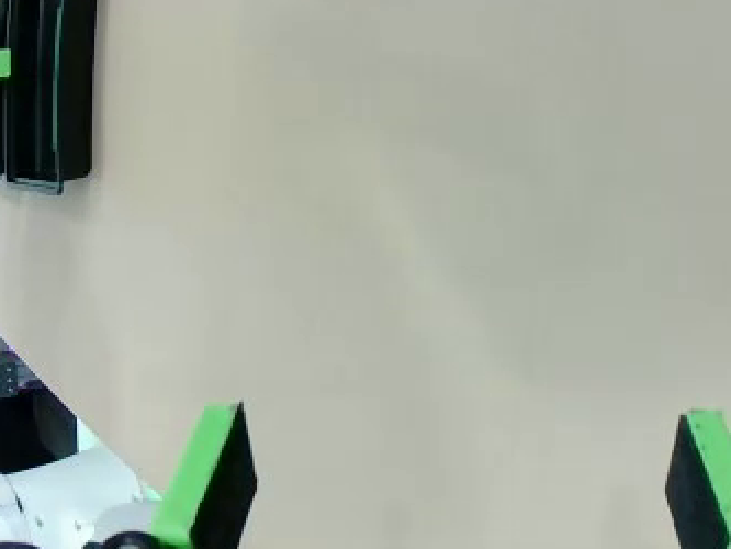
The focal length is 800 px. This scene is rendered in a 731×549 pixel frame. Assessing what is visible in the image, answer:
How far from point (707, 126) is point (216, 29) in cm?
29.8

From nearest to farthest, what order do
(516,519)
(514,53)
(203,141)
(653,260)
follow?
1. (653,260)
2. (514,53)
3. (516,519)
4. (203,141)

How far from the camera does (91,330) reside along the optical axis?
0.602 meters

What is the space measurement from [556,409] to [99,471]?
70.5cm

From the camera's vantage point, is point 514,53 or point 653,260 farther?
point 514,53

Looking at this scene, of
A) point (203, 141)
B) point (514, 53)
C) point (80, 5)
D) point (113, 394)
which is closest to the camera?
point (514, 53)

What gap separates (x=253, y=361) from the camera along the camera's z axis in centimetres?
43.8

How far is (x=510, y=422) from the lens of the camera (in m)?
0.312

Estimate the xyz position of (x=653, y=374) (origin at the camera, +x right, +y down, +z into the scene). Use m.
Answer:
(0.101, 0.037, 0.263)

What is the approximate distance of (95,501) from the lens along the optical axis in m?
0.823

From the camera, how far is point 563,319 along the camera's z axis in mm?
289

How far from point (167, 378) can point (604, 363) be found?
326mm

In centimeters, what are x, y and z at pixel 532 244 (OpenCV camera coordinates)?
(6.3, -1.1, 29.5)

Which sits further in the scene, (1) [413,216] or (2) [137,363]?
(2) [137,363]

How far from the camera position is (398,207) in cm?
34.4

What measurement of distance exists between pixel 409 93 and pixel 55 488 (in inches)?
27.04

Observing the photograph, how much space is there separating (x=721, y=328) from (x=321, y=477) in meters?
0.234

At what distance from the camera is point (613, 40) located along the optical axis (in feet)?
0.851

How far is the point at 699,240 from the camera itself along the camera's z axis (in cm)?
24.5

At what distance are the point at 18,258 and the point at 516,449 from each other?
1.892 ft

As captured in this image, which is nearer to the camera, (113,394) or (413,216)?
(413,216)

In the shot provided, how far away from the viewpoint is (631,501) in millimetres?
274

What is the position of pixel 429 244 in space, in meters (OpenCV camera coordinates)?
(0.027, -0.012, 0.333)
